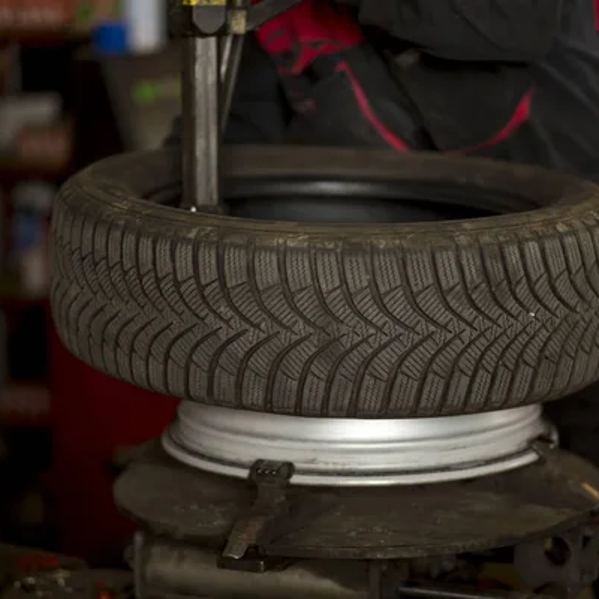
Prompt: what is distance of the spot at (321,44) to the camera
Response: 279.3 centimeters

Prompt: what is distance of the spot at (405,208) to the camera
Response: 267.2 centimeters

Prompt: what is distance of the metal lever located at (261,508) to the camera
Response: 223.6 centimeters

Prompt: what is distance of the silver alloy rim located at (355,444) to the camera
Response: 229.6 centimeters

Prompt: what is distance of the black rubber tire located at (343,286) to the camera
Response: 216.8 centimeters

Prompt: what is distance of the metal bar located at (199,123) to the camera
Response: 243.3 centimeters

